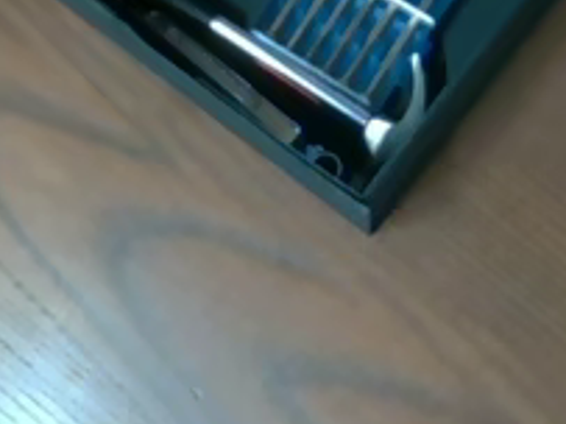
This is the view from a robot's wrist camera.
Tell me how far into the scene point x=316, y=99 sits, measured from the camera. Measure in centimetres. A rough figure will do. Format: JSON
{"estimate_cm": 40}

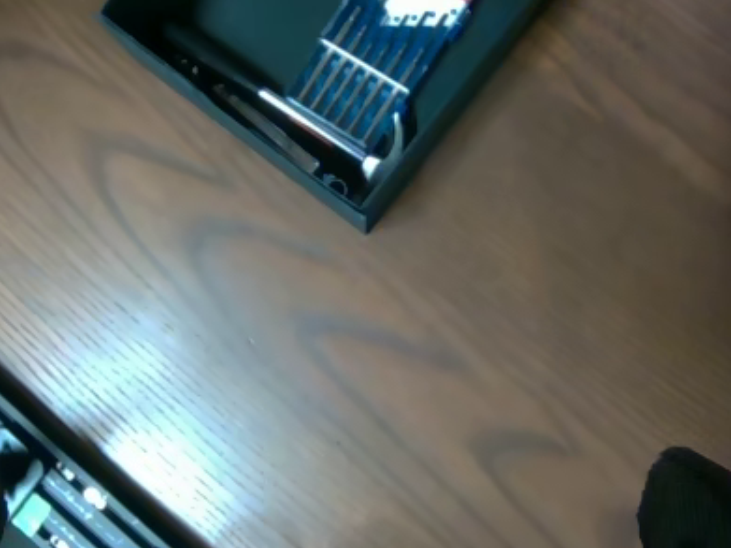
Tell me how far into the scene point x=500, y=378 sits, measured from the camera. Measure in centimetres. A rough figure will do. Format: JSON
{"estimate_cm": 40}

